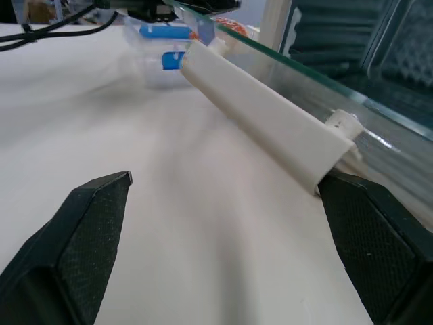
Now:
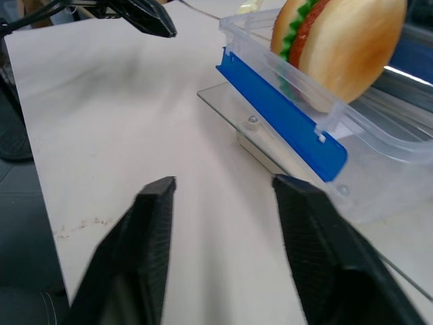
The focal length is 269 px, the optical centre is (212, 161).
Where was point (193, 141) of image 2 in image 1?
hidden
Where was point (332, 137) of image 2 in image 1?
moved
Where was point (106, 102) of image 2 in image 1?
[45, 112]
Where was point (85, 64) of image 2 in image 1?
[45, 70]
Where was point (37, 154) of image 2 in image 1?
out of view
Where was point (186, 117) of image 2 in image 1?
[125, 144]
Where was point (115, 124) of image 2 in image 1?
[41, 138]
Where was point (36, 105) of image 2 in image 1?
out of view
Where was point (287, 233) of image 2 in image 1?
on the gripper
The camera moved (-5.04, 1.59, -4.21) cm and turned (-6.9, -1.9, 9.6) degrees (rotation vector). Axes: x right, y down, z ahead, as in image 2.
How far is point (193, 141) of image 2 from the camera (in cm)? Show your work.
Same point in image 1: hidden, so can't triangulate
Estimated depth: about 27.3 cm
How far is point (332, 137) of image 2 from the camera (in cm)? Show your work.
Same point in image 1: it moved, so can't triangulate
Estimated depth: about 15.9 cm
